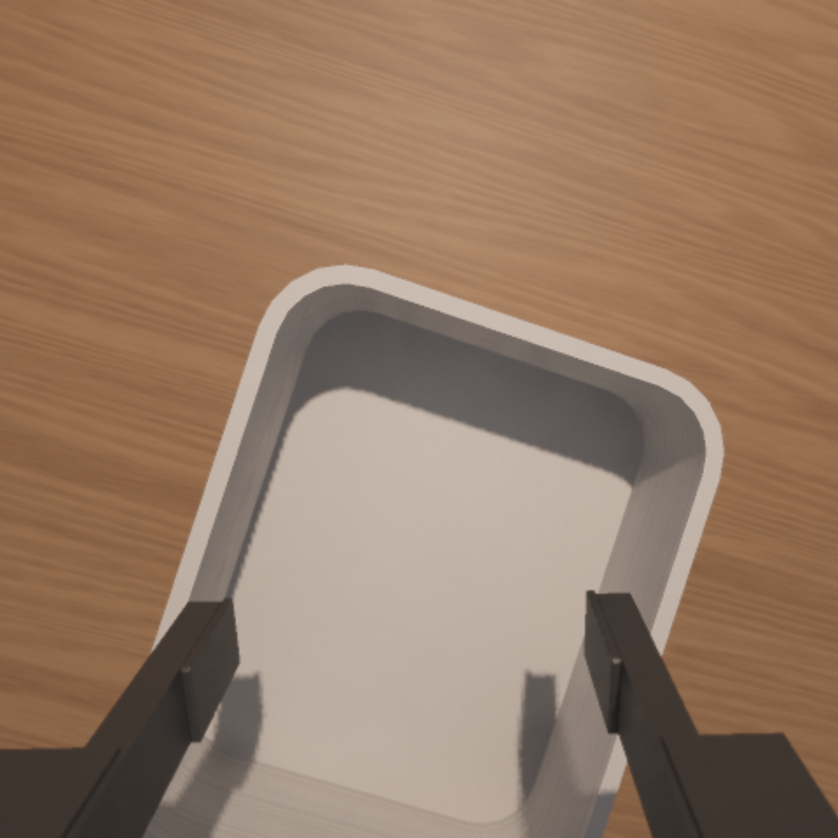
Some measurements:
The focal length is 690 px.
### to get to the spot at pixel (716, 390), which way does the gripper go and how far on each axis
Use a full sentence.
To touch the spot at pixel (716, 390), the robot must shift its gripper 8.5 cm right, 3.0 cm up and 7.6 cm forward.

### Across and up/down, how far is the spot at pixel (322, 151) from where the TCP is pointing? Use a full sentence.
In the wrist camera view, aligning the jaws with the spot at pixel (322, 151) takes a move of 2.8 cm left and 9.6 cm up.

### Find the distance between the tray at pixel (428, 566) and the camera. Use a full sentence.
The scene depth at the tray is 19.3 cm.

### Looking down the gripper's axis, how far ahead of the tips is the spot at pixel (322, 151)? Use a full sentence.
Only counting the approach direction, the spot at pixel (322, 151) is forward of the fingertip plane by 8.6 cm.

